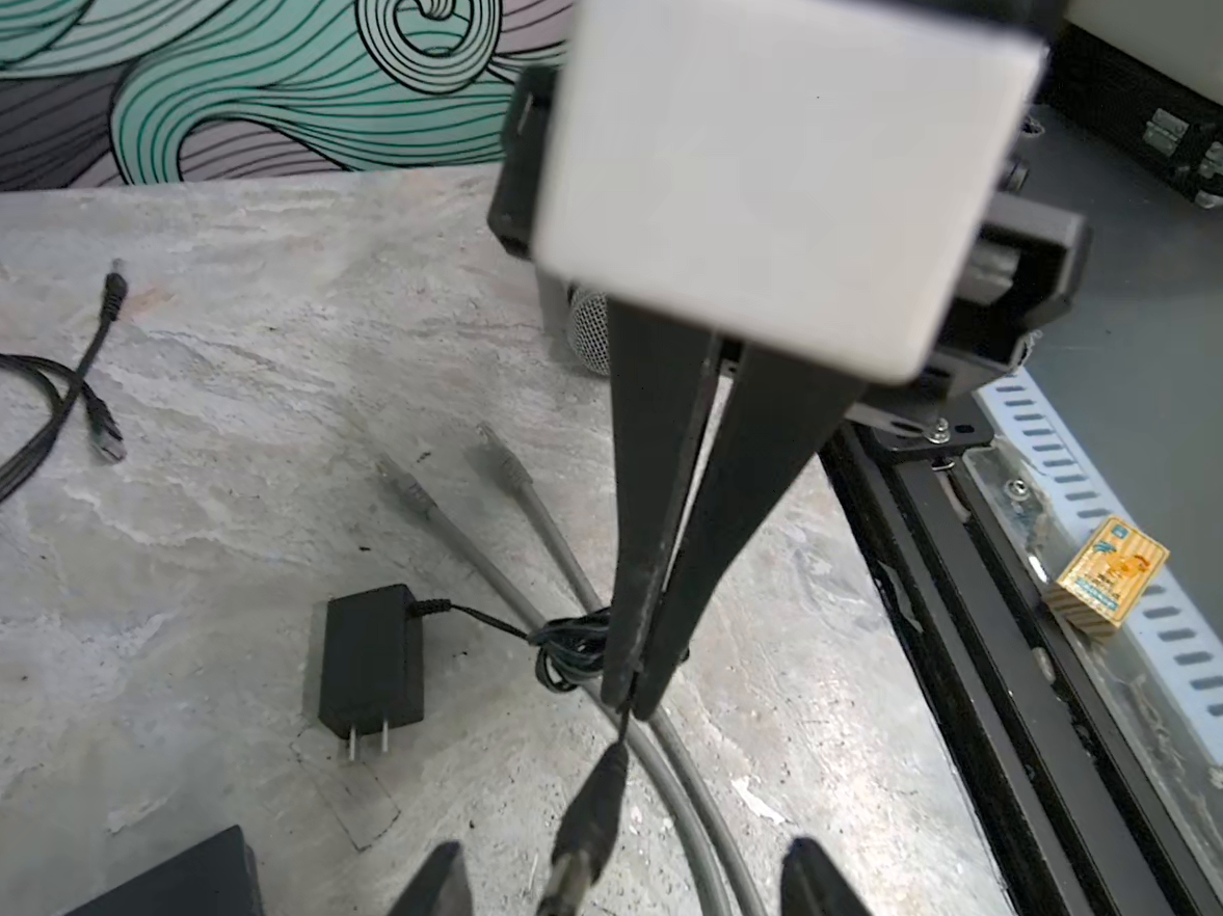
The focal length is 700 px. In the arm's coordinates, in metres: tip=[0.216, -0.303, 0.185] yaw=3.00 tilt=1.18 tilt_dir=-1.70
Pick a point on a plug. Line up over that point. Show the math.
Plug: pixel (578, 857)
Where the gripper would land: (619, 878)
Offset right in the picture ≈ -0.005 m
Offset up in the picture ≈ 0.002 m
Picture right, in the arm's axes = (cos(yaw), sin(yaw)) = (cos(3.00), sin(3.00)) = (-0.990, 0.141)
Picture up, in the arm's axes = (-sin(yaw), cos(yaw)) = (-0.141, -0.990)
Move = offset right × picture right + offset up × picture up = -0.005 × (-0.990, 0.141) + 0.002 × (-0.141, -0.990) = (0.005, -0.003) m
New position = tip + move = (0.216, -0.303) + (0.005, -0.003) = (0.221, -0.306) m
Length of the move = √(0.005² + (-0.003)²) = 0.006 m
Lined up to begin with (within 0.02 m)? 0.006 < 0.02, so yes
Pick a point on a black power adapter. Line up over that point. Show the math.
Black power adapter: pixel (370, 657)
Where the gripper would land: (619, 878)
Offset right in the picture ≈ -0.104 m
Offset up in the picture ≈ 0.107 m
Picture right, in the arm's axes = (cos(yaw), sin(yaw)) = (cos(3.00), sin(3.00)) = (-0.990, 0.141)
Picture up, in the arm's axes = (-sin(yaw), cos(yaw)) = (-0.141, -0.990)
Move = offset right × picture right + offset up × picture up = -0.104 × (-0.990, 0.141) + 0.107 × (-0.141, -0.990) = (0.088, -0.121) m
New position = tip + move = (0.216, -0.303) + (0.088, -0.121) = (0.304, -0.424) m
Length of the move = √(0.088² + (-0.121)²) = 0.150 m
Lined up to begin with (within 0.02 m)? 0.150 ≥ 0.02, so no
